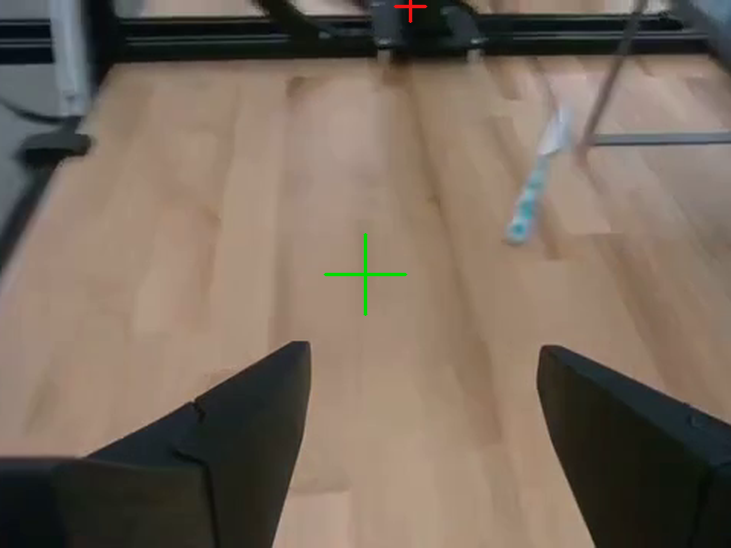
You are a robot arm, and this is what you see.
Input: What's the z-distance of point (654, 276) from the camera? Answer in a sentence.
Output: It's about 36.4 centimetres away.
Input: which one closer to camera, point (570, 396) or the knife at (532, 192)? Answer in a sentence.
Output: That's point (570, 396).
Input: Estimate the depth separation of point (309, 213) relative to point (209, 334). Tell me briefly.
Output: Something like 7.6 centimetres.
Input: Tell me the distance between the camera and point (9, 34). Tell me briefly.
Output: Around 56.9 centimetres.
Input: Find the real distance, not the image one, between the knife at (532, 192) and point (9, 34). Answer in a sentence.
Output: I get 59.6 centimetres.
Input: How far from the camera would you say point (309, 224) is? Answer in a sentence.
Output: The depth is 40.0 centimetres.
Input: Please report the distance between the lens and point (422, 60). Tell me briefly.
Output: Looks like 58.1 centimetres.
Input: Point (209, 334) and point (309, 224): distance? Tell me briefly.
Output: 12.0 centimetres or so.
